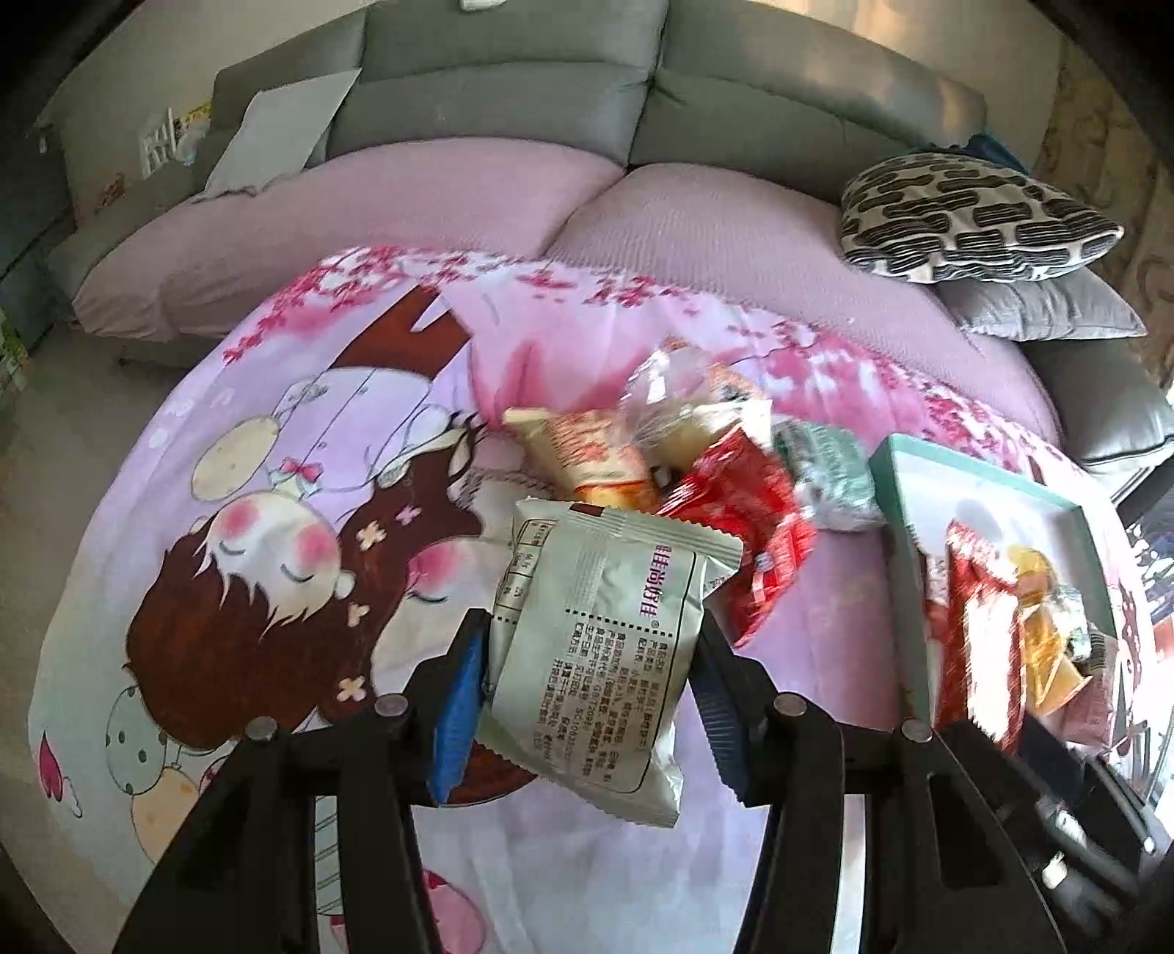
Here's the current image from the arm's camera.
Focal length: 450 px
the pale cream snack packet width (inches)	1.9
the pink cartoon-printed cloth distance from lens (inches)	8.3
